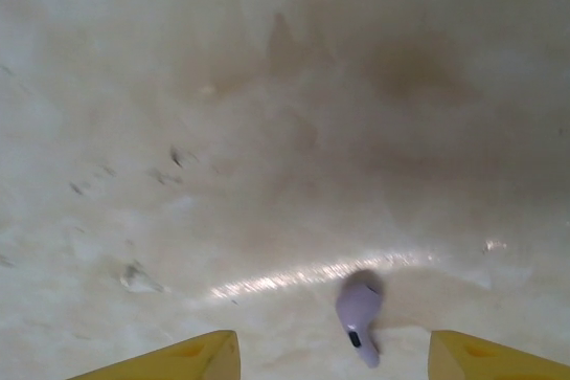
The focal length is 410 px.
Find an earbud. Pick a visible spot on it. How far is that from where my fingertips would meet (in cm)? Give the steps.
Where the fingertips would meet: pixel (334, 350), depth ≈ 9.3 cm
Earbud: pixel (358, 303), depth ≈ 14.4 cm
Ahead = object depth - fingertip depth = 14.4 - 9.3 = 5.1 cm
Right of the fingertips ≈ 0.9 cm
Down from the fingertips ≈ 0.2 cm
Straight-line distance = √(ahead² + right² + down²) = √(5.1² + 0.9² + 0.2²) = 5.2 cm
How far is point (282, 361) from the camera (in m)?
0.161
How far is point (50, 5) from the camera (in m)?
0.142
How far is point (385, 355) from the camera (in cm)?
15.2
